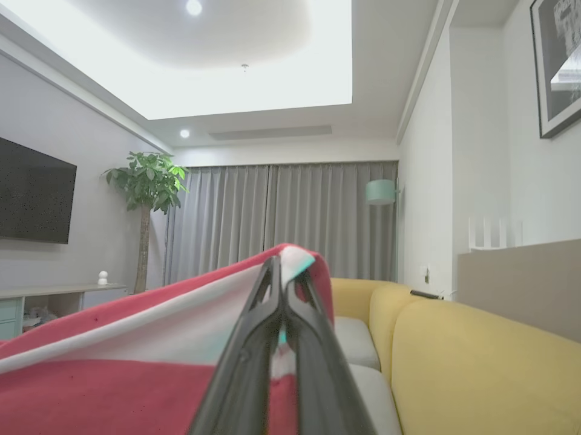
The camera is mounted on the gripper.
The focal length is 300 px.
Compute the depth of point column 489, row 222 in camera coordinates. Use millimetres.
1434 millimetres from the camera.
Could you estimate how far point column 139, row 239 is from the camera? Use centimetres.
Maybe 328.9 centimetres.
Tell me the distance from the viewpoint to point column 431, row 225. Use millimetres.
I'd estimate 1944 millimetres.
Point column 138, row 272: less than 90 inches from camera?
No.
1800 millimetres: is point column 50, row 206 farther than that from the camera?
Yes.
